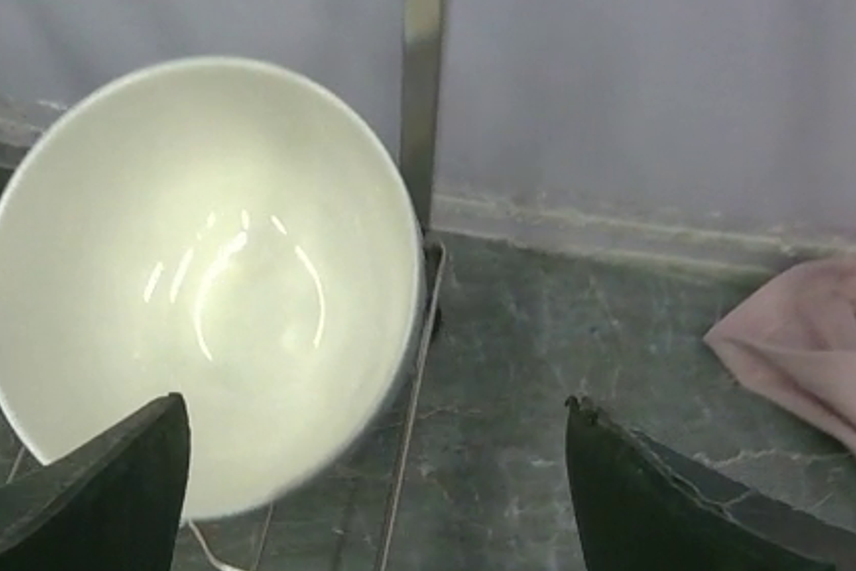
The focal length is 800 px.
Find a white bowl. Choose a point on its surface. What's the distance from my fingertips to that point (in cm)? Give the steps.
Where the fingertips would meet: pixel (374, 405), depth ~ 14.9 cm
White bowl: pixel (206, 236), depth ~ 23.7 cm
Ahead = object depth - fingertip depth = 23.7 - 14.9 = 8.8 cm
Right of the fingertips ~ -5.1 cm
Down from the fingertips ~ -4.0 cm
Straight-line distance = sqrt(ahead**2 + right**2 + down**2) = sqrt(8.8**2 + (-5.1)**2 + (-4.0)**2) = 10.9 cm
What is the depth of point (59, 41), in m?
0.308
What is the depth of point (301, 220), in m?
0.226
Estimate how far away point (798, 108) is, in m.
0.273
